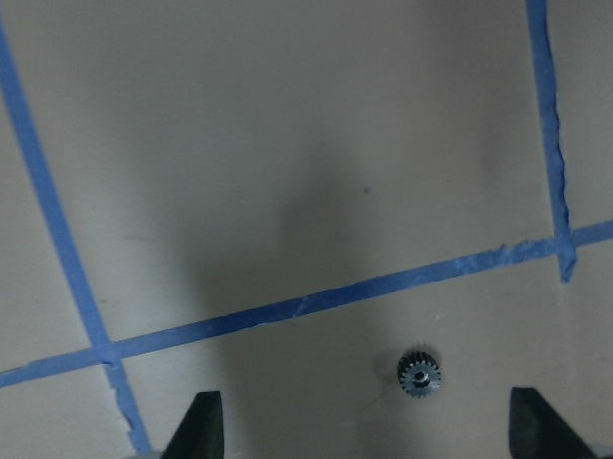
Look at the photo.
Would the gripper still be short of the small toothed steel bearing gear after advancing 5 cm in the direction it points? Return a boolean.

true

what sideways move puts the gripper in line with the small toothed steel bearing gear (centimetres)? Use a full sentence.

With respect to the gripper tips, the lateral displacement of the small toothed steel bearing gear is 3.6 cm right.

